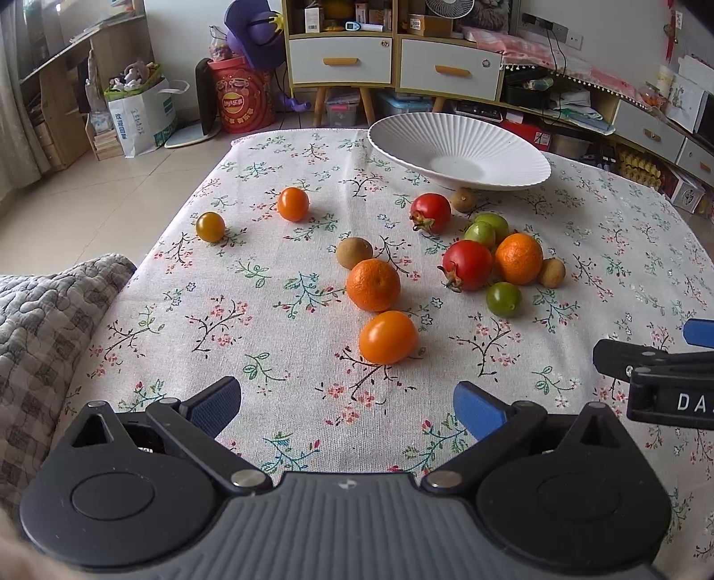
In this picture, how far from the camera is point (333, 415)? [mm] 183 mm
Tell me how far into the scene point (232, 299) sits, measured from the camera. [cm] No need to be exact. 24 cm
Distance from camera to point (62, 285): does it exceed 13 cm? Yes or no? yes
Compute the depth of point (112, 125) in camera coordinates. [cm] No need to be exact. 106 cm
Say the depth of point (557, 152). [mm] 1037 mm
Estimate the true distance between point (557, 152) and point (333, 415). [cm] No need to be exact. 138 cm
